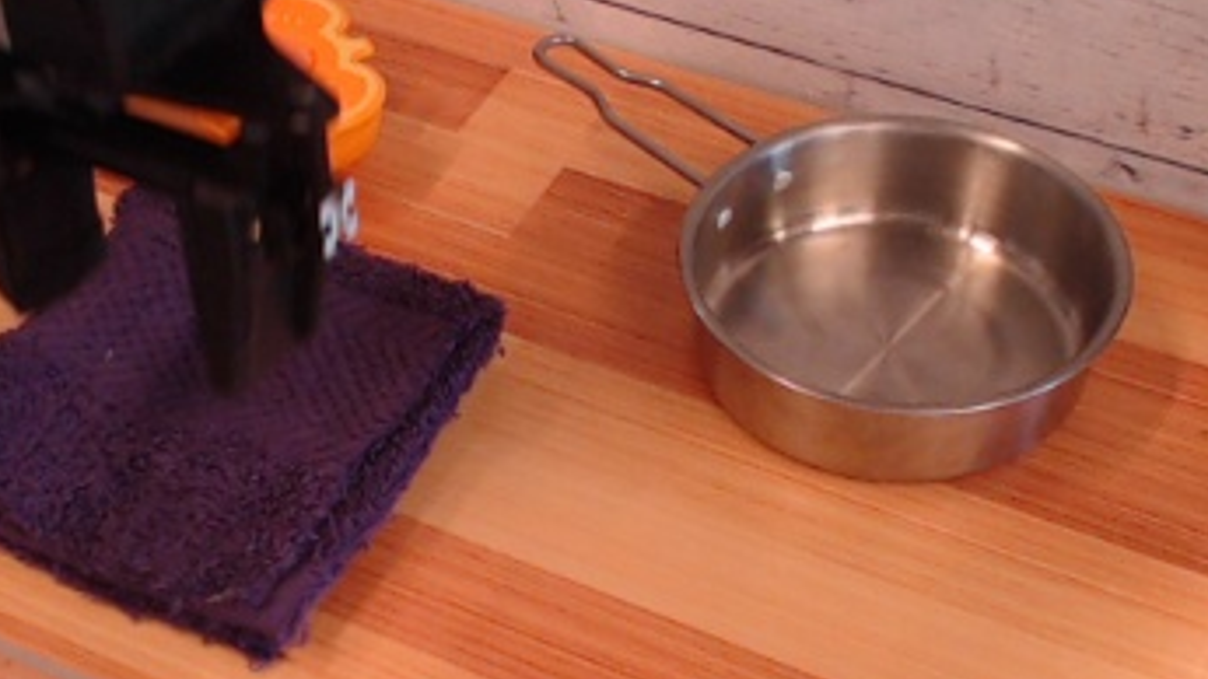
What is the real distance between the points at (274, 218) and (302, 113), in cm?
2.6
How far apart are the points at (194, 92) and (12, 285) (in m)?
0.08
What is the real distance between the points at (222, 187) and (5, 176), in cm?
6.2
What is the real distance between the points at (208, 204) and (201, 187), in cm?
0.3
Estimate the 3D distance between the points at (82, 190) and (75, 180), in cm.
0.4
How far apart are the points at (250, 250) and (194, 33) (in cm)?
4.2
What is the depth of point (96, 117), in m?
0.40
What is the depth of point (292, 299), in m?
0.41
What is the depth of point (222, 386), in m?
0.41
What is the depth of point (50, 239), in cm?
43.2
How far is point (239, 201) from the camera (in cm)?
37.4
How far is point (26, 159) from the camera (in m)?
0.42
